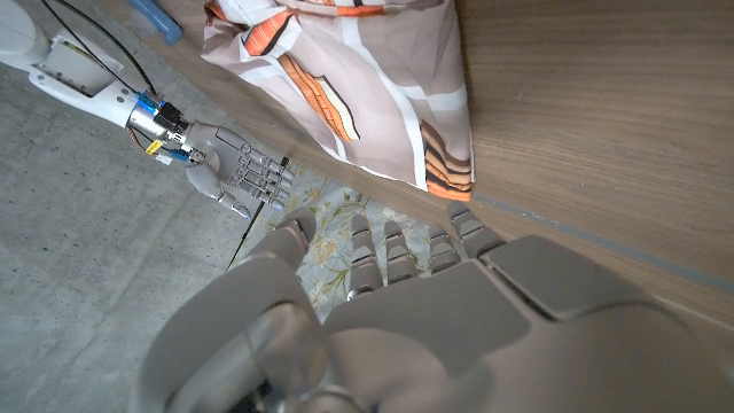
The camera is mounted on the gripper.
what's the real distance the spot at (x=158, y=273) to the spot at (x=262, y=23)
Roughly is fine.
104 centimetres

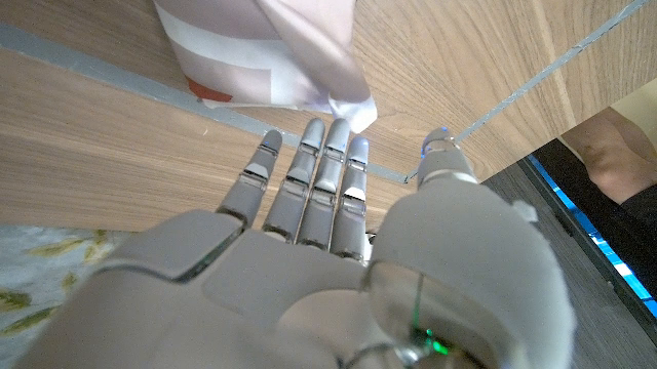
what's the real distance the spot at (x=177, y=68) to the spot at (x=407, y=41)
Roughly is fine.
21 centimetres

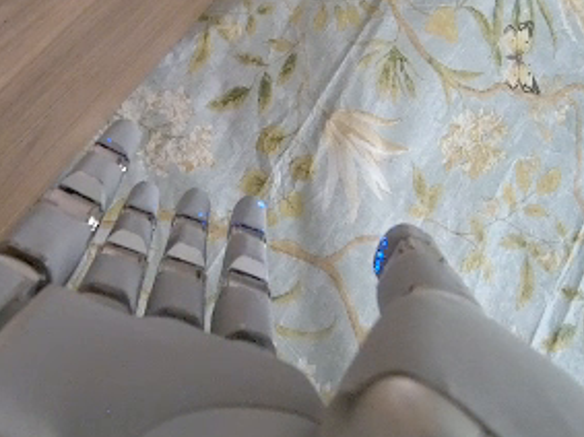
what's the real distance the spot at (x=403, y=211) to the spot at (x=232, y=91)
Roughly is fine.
22 centimetres

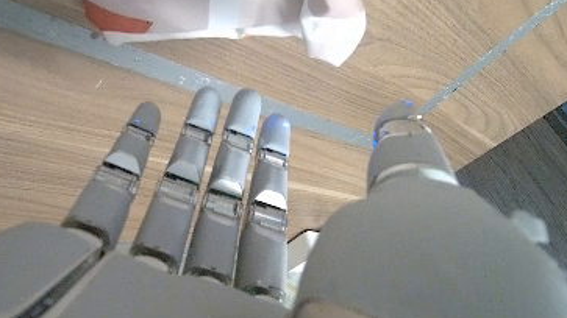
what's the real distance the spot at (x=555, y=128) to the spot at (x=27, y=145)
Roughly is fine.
191 centimetres

